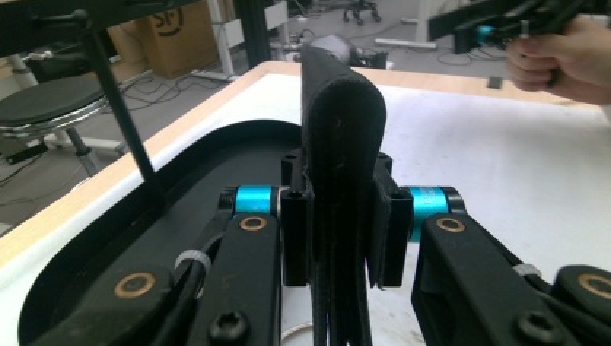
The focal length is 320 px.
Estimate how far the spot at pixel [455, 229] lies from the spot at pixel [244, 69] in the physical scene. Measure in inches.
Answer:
97.9 inches.
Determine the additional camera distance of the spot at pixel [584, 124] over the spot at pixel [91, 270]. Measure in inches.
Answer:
4.5 inches.
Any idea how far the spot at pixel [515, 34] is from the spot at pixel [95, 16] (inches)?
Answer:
13.2 inches.
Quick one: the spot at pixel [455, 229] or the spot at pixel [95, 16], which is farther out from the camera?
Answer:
The spot at pixel [95, 16].
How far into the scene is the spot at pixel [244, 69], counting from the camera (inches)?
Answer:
93.6 inches.
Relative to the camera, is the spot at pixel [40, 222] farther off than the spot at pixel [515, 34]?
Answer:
Yes.
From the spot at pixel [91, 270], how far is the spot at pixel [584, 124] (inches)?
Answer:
21.5 inches.
